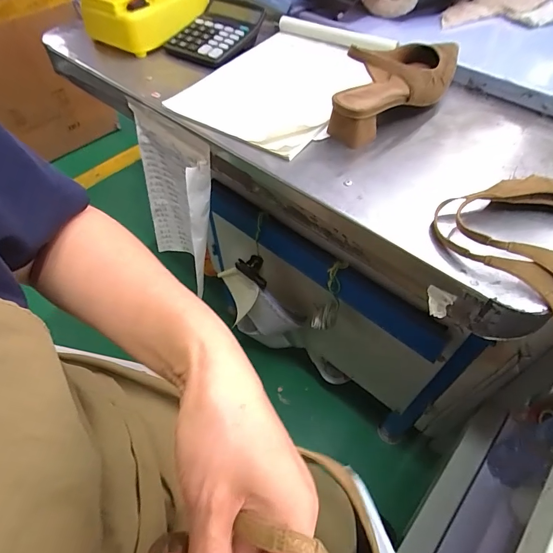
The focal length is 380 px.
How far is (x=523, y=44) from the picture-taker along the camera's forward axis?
0.679 metres

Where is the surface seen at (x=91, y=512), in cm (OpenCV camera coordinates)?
(-10.6, 13.5, 21.7)

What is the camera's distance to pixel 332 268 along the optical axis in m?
0.594

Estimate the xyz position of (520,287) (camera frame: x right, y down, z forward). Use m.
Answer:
(0.212, 0.009, 0.330)

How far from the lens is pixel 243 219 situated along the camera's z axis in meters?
0.694

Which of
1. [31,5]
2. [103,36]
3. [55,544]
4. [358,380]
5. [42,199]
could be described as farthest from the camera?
[31,5]

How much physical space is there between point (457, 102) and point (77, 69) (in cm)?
59.9

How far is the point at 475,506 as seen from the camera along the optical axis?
1.923ft

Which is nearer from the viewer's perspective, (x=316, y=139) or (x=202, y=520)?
(x=202, y=520)

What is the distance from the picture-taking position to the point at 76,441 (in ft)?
0.694

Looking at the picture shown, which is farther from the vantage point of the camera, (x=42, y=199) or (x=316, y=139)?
(x=316, y=139)

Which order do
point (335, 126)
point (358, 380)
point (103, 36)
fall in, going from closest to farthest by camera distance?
point (335, 126) < point (103, 36) < point (358, 380)

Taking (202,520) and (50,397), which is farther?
(50,397)

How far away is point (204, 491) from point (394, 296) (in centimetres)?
45.8

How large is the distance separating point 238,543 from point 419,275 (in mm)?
268

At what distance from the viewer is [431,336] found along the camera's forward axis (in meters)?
0.553

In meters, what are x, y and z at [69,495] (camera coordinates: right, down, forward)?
(-0.112, 0.118, 0.204)

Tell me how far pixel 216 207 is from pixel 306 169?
1.040 ft

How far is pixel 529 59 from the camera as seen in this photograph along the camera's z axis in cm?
72.6

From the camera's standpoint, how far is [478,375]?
1.899 feet

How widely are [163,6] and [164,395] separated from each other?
24.33 inches

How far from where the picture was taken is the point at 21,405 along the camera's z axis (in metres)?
0.182

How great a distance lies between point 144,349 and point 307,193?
10.19 inches
